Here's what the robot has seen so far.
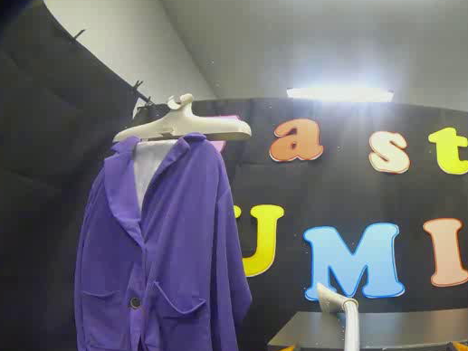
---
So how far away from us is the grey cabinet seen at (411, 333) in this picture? 38.1 cm
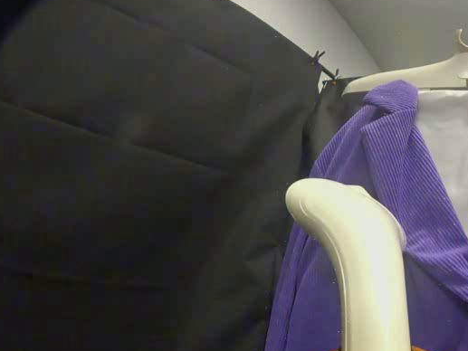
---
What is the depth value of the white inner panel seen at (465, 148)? 22.4 cm
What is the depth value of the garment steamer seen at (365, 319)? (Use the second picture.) 10.0 cm
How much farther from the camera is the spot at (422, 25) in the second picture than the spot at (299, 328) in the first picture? 141.6 cm
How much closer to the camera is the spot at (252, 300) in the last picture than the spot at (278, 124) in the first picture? 58.7 cm
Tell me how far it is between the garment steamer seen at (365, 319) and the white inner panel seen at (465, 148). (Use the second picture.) 23.6 cm
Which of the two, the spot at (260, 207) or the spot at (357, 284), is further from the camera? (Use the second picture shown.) the spot at (260, 207)
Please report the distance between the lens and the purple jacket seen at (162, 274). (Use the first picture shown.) 50.6 cm
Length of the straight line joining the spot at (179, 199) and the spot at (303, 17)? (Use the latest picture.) 167.9 cm
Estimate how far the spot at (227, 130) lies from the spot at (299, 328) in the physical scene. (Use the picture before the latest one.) 49.1 cm
